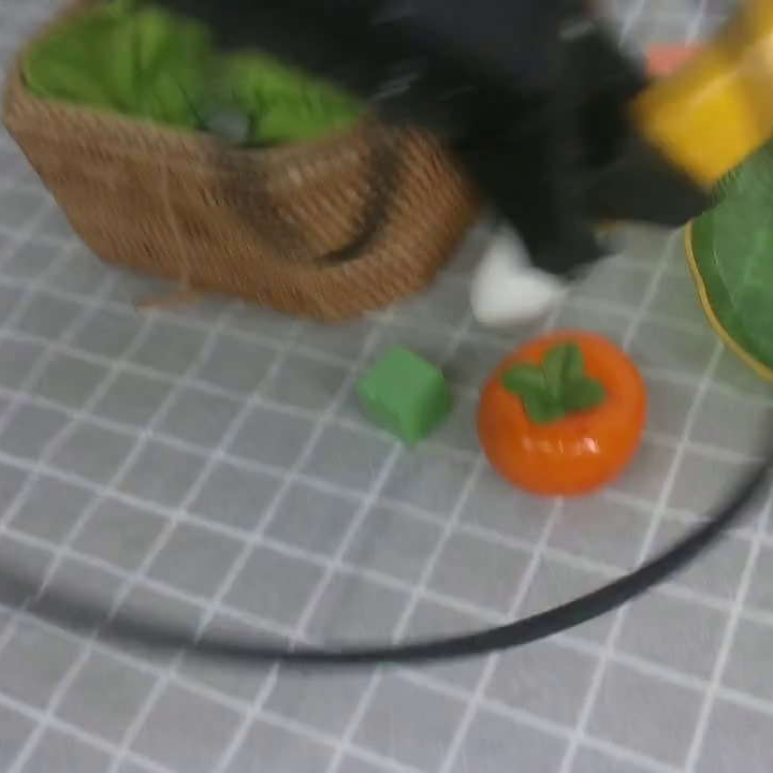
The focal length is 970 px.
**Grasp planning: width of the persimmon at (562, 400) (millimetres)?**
82 millimetres

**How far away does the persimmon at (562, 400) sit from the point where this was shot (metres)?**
0.463 metres

